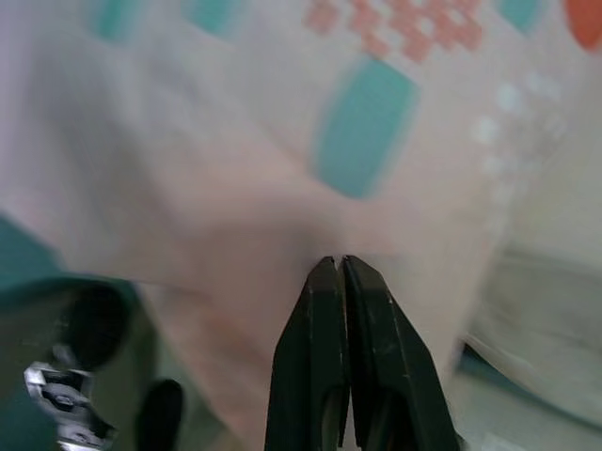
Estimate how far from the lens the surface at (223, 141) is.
10.1 cm
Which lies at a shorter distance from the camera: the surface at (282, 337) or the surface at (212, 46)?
The surface at (282, 337)
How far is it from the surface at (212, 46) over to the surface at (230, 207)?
4.2 cm
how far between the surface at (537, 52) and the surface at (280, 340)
11.6 cm
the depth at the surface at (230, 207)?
10.4 cm
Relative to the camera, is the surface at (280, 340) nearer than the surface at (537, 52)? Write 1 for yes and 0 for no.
1
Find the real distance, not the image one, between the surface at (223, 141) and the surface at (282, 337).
5.4 cm
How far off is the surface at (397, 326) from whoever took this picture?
7.5 cm
